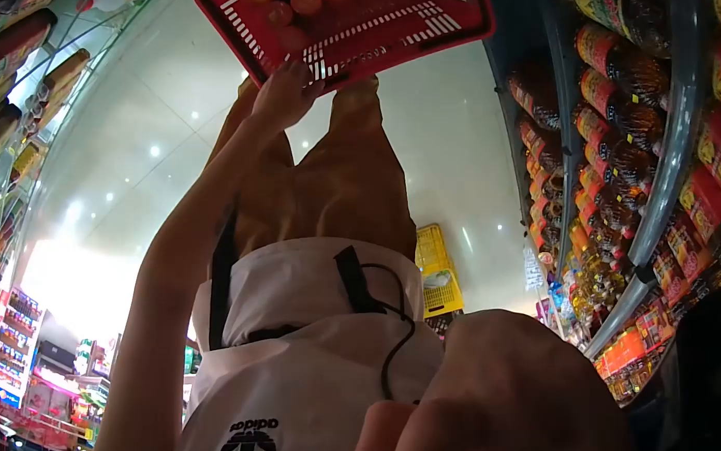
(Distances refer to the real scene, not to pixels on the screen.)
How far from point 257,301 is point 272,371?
0.543ft

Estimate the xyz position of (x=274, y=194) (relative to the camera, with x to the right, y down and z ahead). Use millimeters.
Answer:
(-146, -53, 528)

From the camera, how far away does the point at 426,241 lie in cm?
187.8

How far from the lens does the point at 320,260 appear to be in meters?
0.426

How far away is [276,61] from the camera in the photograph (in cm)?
56.7

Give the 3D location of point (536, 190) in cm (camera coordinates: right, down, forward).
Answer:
(82.1, -17.0, 131.7)

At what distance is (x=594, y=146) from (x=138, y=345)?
3.060 ft

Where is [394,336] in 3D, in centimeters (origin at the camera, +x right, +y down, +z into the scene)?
(3.8, 11.7, 32.3)

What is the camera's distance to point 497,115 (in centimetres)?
134.2

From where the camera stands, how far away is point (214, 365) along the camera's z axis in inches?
13.97

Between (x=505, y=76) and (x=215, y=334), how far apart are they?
116.6cm

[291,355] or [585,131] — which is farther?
[585,131]

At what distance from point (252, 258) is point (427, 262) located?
1.507 meters

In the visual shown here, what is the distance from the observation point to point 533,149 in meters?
1.077

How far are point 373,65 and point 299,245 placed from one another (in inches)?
15.13

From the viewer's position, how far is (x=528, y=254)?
232.4 cm

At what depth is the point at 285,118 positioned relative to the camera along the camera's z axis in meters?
0.421

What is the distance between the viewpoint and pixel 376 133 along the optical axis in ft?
2.329

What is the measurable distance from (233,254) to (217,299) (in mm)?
75
